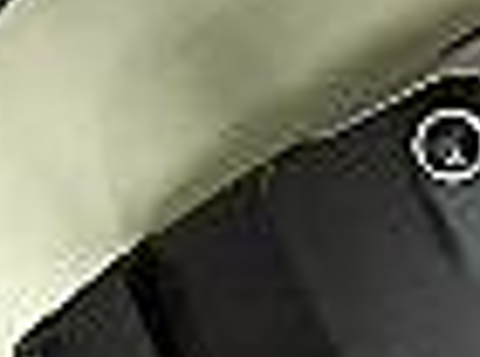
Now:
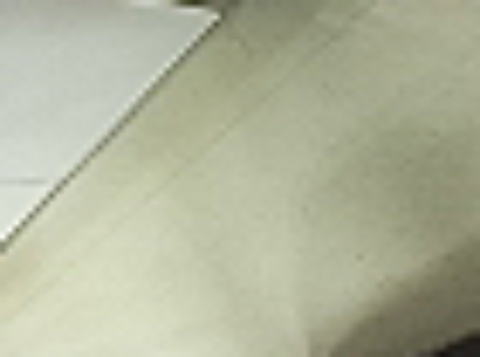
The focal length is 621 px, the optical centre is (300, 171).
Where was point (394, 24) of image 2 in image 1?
out of view
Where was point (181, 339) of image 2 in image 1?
[1, 234]
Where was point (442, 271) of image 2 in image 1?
[233, 139]
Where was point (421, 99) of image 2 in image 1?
out of view
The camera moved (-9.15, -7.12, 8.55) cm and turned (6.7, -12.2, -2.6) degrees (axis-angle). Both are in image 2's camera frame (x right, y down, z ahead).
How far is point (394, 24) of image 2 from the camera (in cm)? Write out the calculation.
In image 1: out of view, so can't triangulate
Depth ≈ 82.4 cm
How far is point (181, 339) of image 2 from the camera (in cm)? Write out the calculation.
In image 1: (1, 234)
Lens distortion: small
Without the rotation = (1, 234) rotated by (-6.7, 12.2, 2.6) degrees = (143, 291)
Disparity in y = 291 - 339 = -48 px
Pixels from centre = 291 - 171 = 120 px
Depth = (focal length · move down - pixels from centre · move ahead) / disparity = (621 · (-7.12) - 120 · 8.55) / (-48) = (-4421.52 - 1026) / (-48) = -5447.52 / (-48) = 113.5 cm
